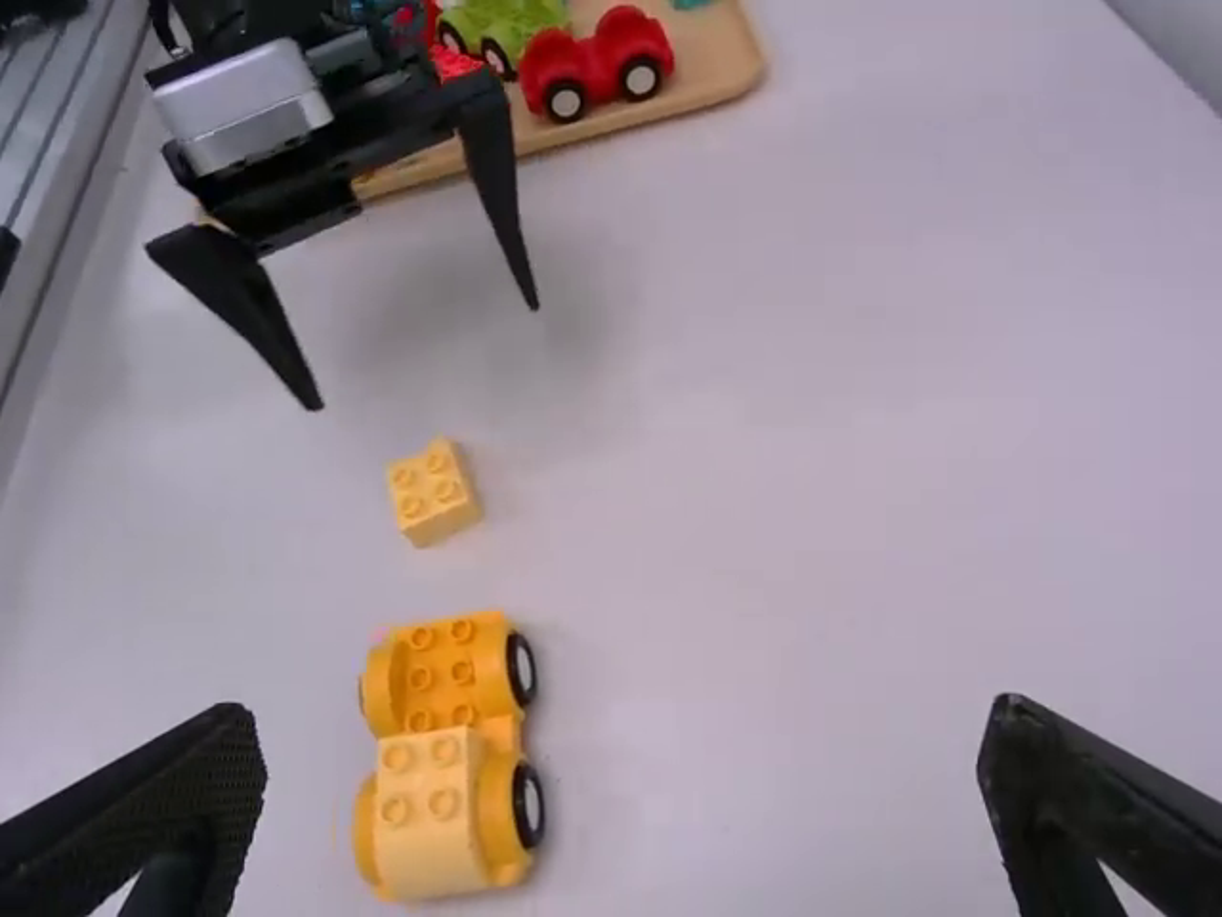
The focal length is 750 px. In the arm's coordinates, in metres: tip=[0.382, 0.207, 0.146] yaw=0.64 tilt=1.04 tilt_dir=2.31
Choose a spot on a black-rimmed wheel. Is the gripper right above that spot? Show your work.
Black-rimmed wheel: at (527, 791)
Spot straight below the gripper: (721, 871)
Offset right in the picture ≈ -0.063 m
Offset up in the picture ≈ 0.024 m
Picture right, in the arm's axes = (cos(yaw), sin(yaw)) = (cos(0.64), sin(0.64)) = (0.802, 0.597)
Picture up, in the arm's axes = (-sin(yaw), cos(yaw)) = (-0.597, 0.802)
Move = offset right * picture right + offset up * picture up = -0.063 * (0.802, 0.597) + 0.024 * (-0.597, 0.802) = (-0.065, -0.018) m
Target = tip + move = (0.382, 0.207) + (-0.065, -0.018) = (0.317, 0.189) m
Length of the move = sqrt((-0.065)^2 + (-0.018)^2) = 0.067 m
Lined up (within 0.02 m)? 0.067 >= 0.02, so no
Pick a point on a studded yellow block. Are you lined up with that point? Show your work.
Studded yellow block: at (434, 497)
Spot straight below the gripper: (721, 871)
Offset right in the picture ≈ -0.110 m
Offset up in the picture ≈ 0.144 m
Picture right, in the arm's axes = (cos(yaw), sin(yaw)) = (cos(0.64), sin(0.64)) = (0.802, 0.597)
Picture up, in the arm's axes = (-sin(yaw), cos(yaw)) = (-0.597, 0.802)
Move = offset right * picture right + offset up * picture up = -0.110 * (0.802, 0.597) + 0.144 * (-0.597, 0.802) = (-0.174, 0.050) m
Target = tip + move = (0.382, 0.207) + (-0.174, 0.050) = (0.208, 0.257) m
Length of the move = sqrt((-0.174)^2 + 0.050^2) = 0.181 m
Lined up (within 0.02 m)? 0.181 >= 0.02, so no
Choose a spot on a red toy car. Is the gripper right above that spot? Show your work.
Red toy car: at (625, 62)
Spot straight below the gripper: (721, 871)
Offset right in the picture ≈ -0.018 m
Offset up in the picture ≈ 0.426 m
Picture right, in the arm's axes = (cos(yaw), sin(yaw)) = (cos(0.64), sin(0.64)) = (0.802, 0.597)
Picture up, in the arm's axes = (-sin(yaw), cos(yaw)) = (-0.597, 0.802)
Move = offset right * picture right + offset up * picture up = -0.018 * (0.802, 0.597) + 0.426 * (-0.597, 0.802) = (-0.269, 0.331) m
Target = tip + move = (0.382, 0.207) + (-0.269, 0.331) = (0.113, 0.538) m
Length of the move = sqrt((-0.269)^2 + 0.331^2) = 0.427 m
Lined up (within 0.02 m)? 0.427 >= 0.02, so no
